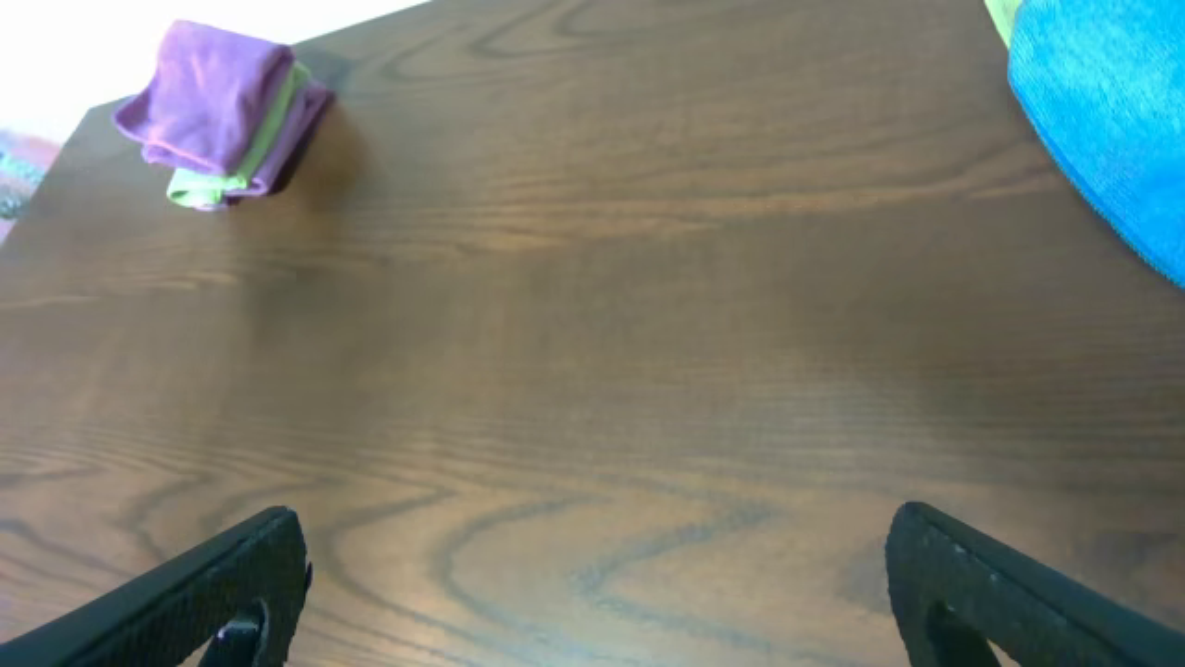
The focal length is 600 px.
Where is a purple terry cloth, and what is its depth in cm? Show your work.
Location: (195, 113)
Opposite edges: (155, 71), (255, 124)
Size in the image = √((255 - 155)² + (124 - 71)²) = 113 px
Real size ≈ 11.0 cm
Distance = focal length · real size / size in the image = 600 · 11.0 / 113 = 58.4 cm
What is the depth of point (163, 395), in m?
0.531
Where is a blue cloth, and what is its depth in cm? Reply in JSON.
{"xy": [1097, 56], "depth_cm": 33.2}
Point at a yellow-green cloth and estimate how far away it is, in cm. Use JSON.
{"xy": [199, 191], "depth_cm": 59.3}
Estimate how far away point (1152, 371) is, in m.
0.273
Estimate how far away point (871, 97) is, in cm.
39.1
